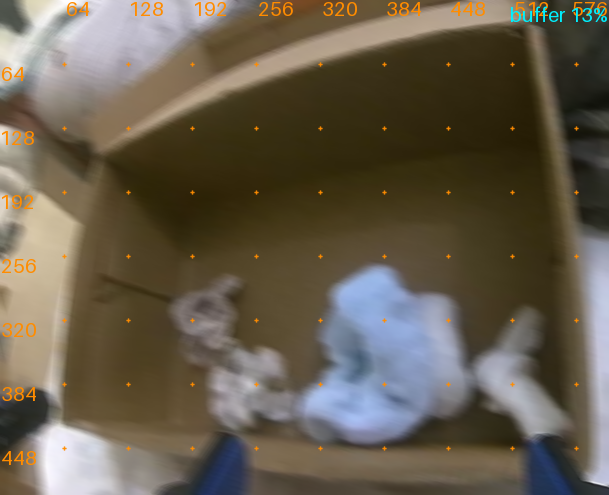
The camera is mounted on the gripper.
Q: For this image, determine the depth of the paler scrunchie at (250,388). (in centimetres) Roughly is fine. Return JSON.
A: {"result_cm": 25}
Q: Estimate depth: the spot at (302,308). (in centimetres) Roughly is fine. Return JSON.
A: {"result_cm": 29}
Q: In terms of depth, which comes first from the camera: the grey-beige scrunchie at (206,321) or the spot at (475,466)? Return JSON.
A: {"result": "spot at (475,466)"}
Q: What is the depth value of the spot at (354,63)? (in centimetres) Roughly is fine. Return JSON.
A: {"result_cm": 21}
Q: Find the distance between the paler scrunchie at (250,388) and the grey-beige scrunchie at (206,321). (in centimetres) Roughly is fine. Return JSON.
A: {"result_cm": 6}
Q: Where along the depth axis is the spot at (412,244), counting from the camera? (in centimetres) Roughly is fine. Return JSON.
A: {"result_cm": 27}
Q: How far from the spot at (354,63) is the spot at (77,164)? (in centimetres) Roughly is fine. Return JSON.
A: {"result_cm": 57}
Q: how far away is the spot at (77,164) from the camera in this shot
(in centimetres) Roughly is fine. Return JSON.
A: {"result_cm": 63}
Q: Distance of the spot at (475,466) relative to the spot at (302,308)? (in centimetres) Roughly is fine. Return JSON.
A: {"result_cm": 17}
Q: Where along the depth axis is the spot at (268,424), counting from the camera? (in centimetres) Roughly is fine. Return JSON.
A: {"result_cm": 26}
